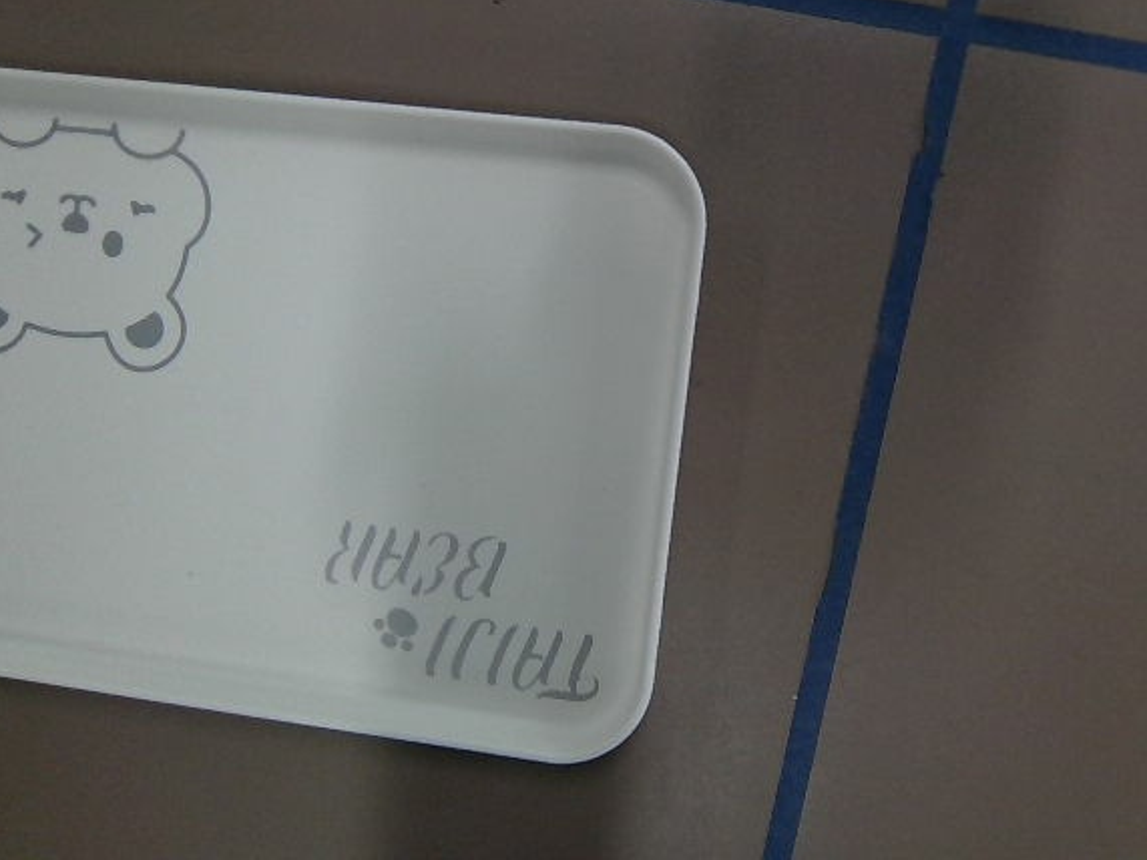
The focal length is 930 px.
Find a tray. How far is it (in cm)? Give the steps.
Location: (342, 362)
Endpoints: (295, 721), (353, 103)
Size in pixels = sqrt((353 - 295)^2 + (721 - 103)^2) = 621 px
Real size ≈ 22.4 cm
Distance from the camera = focal length * real size / size in pixels = 930 * 22.4 / 621 = 33.5 cm
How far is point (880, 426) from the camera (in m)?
0.324
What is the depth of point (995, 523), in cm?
32.2
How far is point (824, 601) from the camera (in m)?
0.327
